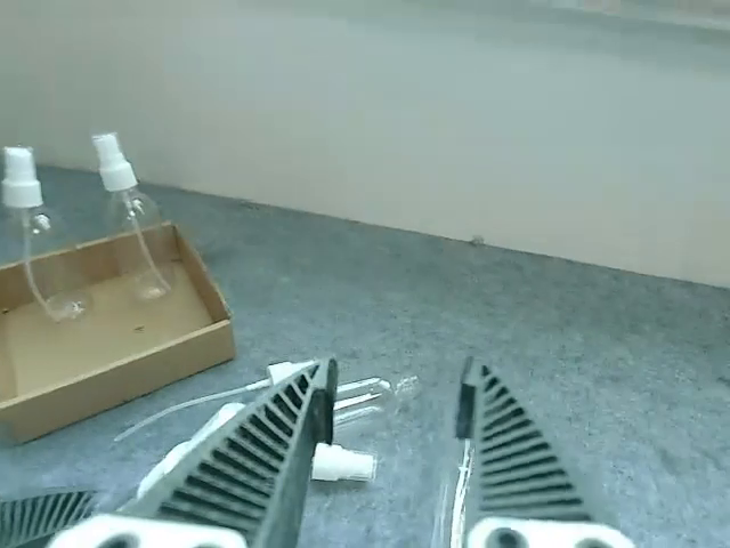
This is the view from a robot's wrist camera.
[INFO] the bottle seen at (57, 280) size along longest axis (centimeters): 14.5
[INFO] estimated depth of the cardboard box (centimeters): 40.7
